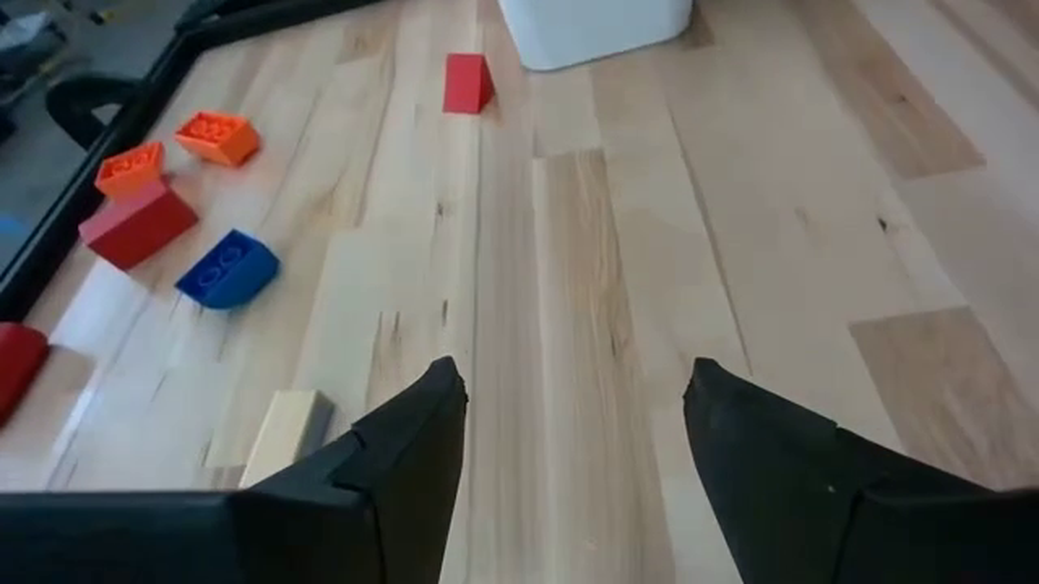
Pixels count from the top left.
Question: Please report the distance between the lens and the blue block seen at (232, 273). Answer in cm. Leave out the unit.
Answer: 29.8

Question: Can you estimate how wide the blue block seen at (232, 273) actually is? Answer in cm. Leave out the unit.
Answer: 4.6

